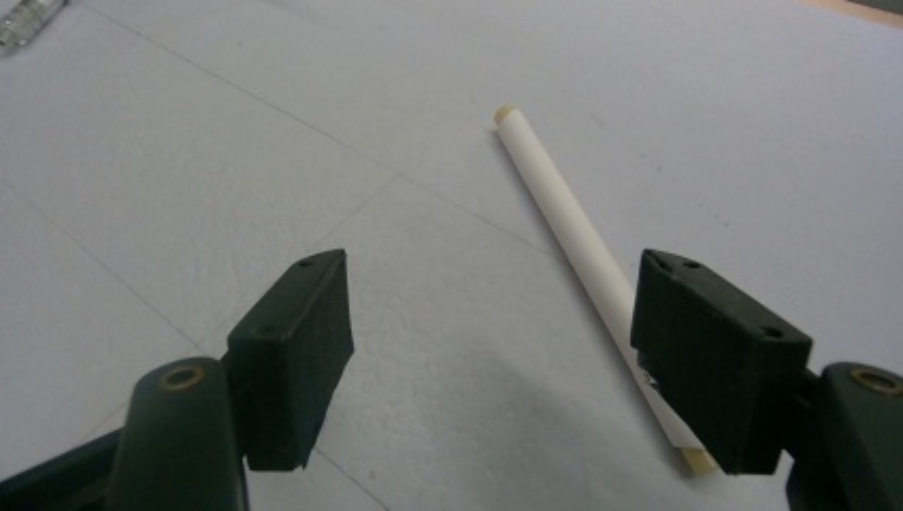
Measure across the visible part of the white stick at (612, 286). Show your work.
Physical size ≈ 1.2 cm
Endpoints: (590, 299), (626, 279)
Size in pixels = √((626 - 590)² + (299 - 279)²) = 41 px
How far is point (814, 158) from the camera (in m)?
0.204
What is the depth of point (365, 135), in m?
0.195
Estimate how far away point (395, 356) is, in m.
0.134
